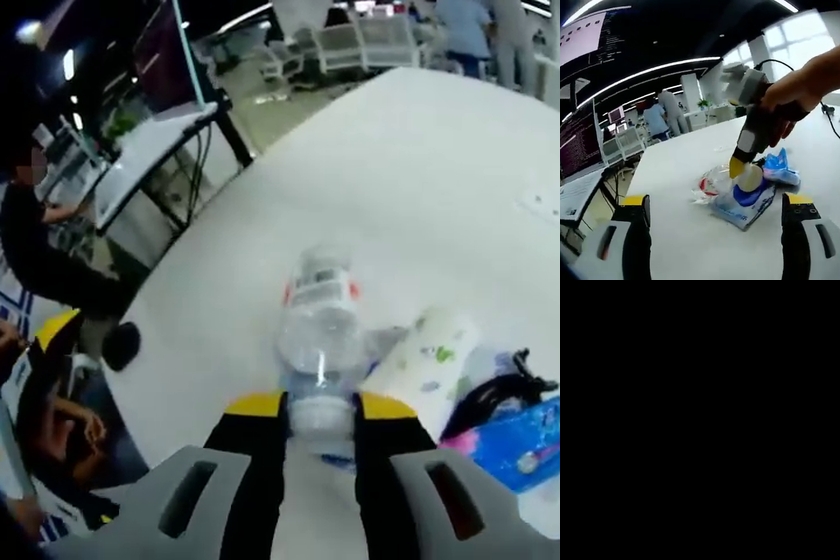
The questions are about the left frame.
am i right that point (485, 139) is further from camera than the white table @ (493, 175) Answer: yes
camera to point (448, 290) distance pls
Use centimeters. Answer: 19.8 cm
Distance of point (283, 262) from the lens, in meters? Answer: 0.293 m
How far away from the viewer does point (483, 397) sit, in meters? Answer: 0.125 m
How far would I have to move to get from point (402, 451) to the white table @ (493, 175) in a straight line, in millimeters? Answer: 373 mm
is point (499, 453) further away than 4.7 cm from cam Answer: yes
